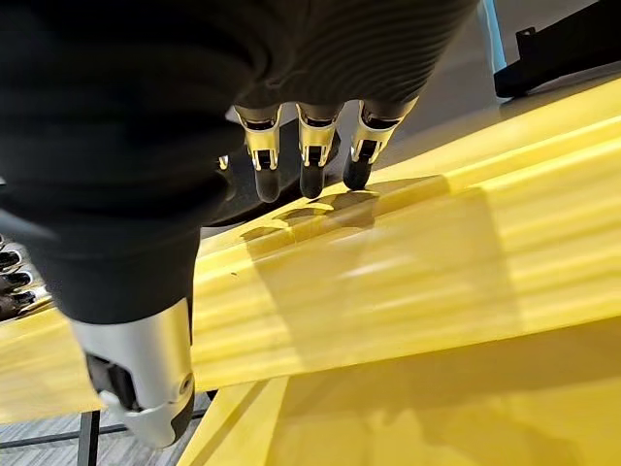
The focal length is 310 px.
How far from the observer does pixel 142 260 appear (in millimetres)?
58

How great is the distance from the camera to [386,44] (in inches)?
2.61

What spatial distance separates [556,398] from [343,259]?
0.100 metres

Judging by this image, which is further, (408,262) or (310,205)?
(310,205)

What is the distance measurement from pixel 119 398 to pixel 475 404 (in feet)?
0.432

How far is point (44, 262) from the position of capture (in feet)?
0.182

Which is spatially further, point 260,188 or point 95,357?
point 260,188

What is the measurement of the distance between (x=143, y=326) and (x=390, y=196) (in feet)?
0.291

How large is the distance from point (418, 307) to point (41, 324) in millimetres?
179

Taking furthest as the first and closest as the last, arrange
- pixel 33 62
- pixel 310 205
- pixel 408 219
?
pixel 310 205 → pixel 408 219 → pixel 33 62

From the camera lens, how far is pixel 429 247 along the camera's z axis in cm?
9.5

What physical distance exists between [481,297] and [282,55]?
88 mm

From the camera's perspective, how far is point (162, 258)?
0.061 meters

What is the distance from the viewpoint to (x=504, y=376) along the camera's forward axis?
0.434 ft

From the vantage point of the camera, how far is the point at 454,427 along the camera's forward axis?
12.3 centimetres

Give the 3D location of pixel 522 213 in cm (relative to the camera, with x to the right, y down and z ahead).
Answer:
(6.4, -1.0, 8.6)

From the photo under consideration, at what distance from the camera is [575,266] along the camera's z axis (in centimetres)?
8.7

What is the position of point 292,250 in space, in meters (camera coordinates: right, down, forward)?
(-0.001, 0.001, 0.107)

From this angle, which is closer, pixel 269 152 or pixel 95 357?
pixel 95 357

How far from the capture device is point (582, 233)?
0.084 metres

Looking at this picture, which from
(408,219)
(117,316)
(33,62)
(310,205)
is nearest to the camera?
(33,62)

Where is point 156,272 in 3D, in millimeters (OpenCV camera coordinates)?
(-28, 5, 62)

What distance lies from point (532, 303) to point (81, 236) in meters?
0.115
